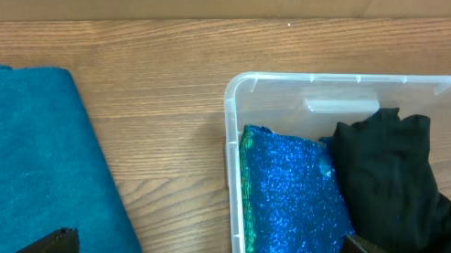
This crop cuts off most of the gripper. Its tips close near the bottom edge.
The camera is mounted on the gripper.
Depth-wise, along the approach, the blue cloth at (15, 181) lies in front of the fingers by 19.5 centimetres.
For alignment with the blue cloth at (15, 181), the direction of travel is left.
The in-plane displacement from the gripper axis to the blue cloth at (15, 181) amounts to 20.8 centimetres left and 10.7 centimetres down.
